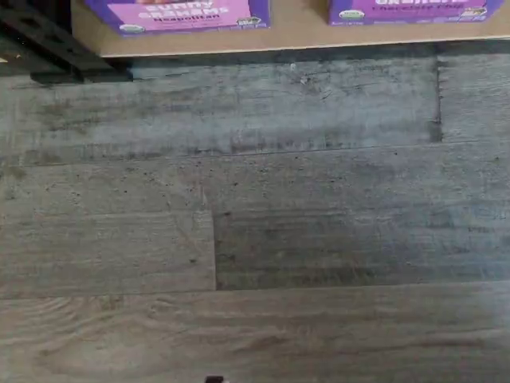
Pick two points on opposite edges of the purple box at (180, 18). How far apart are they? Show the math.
Actual size ≈ 13.9 cm
Edges: (100, 18), (269, 18)
Size in pixels = 269 - 100 = 169 px
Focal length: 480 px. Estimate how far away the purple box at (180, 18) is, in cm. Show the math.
Depth = focal length * actual size / size in pixels = 480 * 13.9 / 169 = 39.5 cm
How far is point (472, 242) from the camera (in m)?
0.490
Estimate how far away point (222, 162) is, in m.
0.511
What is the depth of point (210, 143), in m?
0.512
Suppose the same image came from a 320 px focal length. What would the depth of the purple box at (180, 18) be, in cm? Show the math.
Depth = focal length * actual size / size in pixels = 320 * 13.9 / 169 = 26.3 cm
